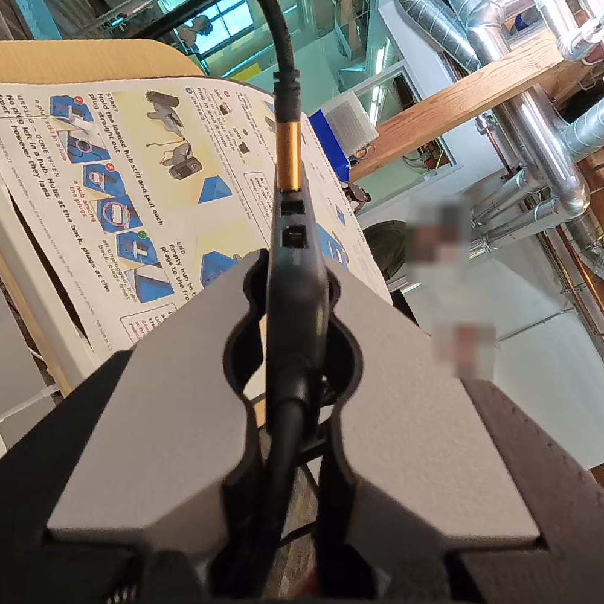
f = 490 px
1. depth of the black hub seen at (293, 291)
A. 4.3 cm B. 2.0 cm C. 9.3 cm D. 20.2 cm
C
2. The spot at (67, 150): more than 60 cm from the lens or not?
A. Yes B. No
B
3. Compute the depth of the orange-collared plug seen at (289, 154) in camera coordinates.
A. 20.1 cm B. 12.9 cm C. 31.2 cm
B
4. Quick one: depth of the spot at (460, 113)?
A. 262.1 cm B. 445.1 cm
A
